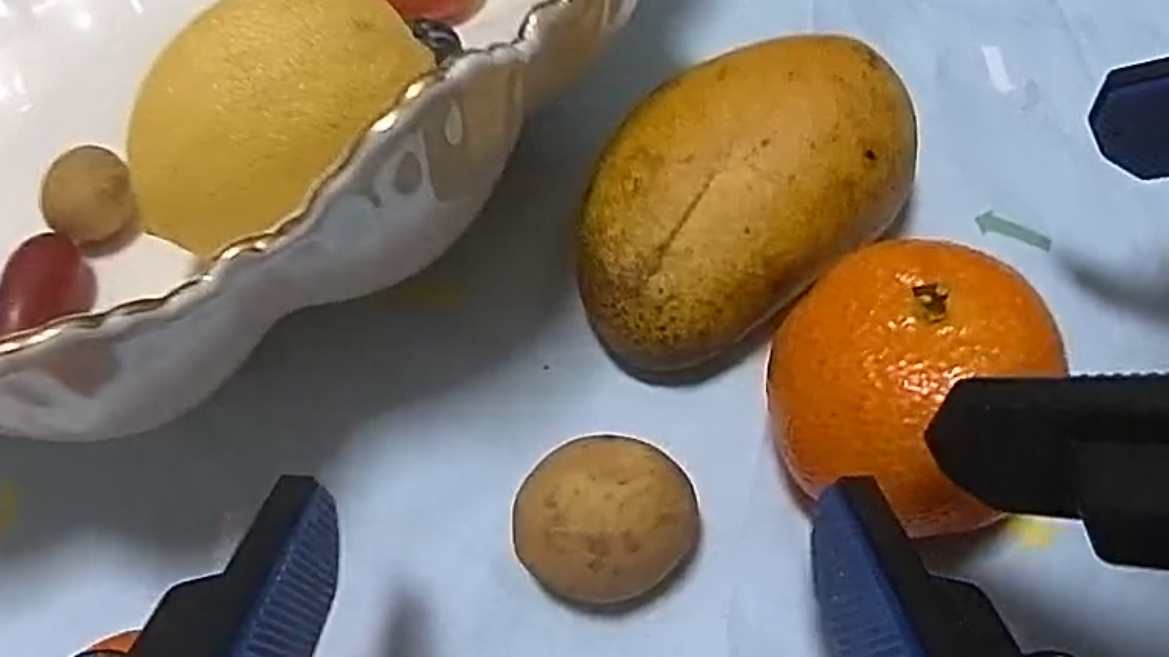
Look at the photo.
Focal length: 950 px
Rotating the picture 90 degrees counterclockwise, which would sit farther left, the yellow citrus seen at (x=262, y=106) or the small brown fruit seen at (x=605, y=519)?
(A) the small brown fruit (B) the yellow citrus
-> B
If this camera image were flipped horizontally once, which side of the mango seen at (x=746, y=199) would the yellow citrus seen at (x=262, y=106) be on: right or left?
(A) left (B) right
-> B
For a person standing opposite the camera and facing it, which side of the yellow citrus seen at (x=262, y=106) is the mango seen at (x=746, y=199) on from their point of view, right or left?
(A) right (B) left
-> B
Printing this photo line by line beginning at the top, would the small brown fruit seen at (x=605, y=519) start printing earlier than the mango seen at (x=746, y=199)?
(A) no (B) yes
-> A
